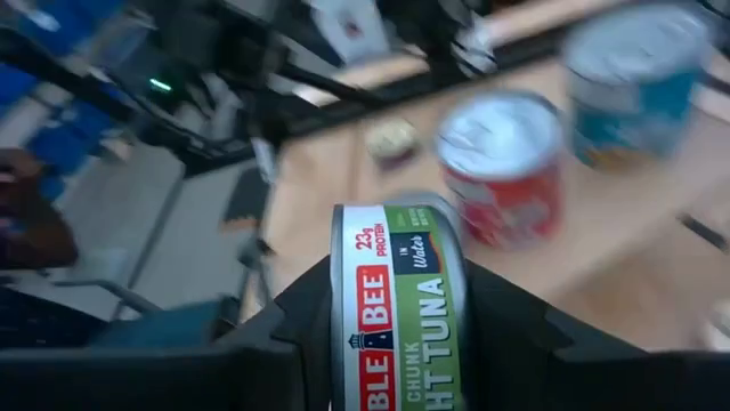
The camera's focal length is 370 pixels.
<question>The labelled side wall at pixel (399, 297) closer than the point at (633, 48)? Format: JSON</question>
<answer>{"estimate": true}</answer>
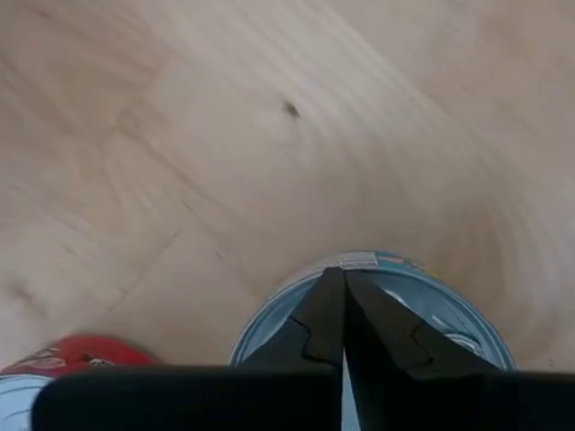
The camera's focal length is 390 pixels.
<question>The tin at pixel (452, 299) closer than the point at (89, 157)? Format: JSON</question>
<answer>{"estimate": true}</answer>
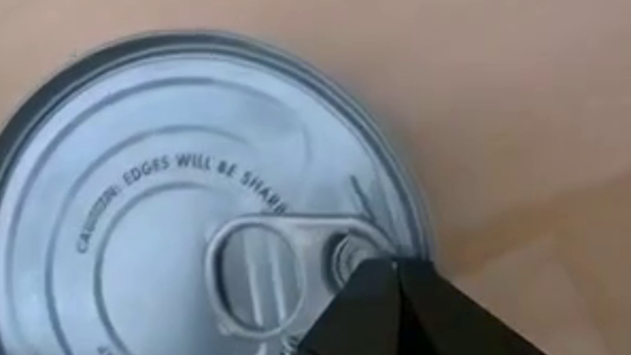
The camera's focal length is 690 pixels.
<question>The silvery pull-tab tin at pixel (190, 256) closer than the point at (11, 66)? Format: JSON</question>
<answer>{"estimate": true}</answer>
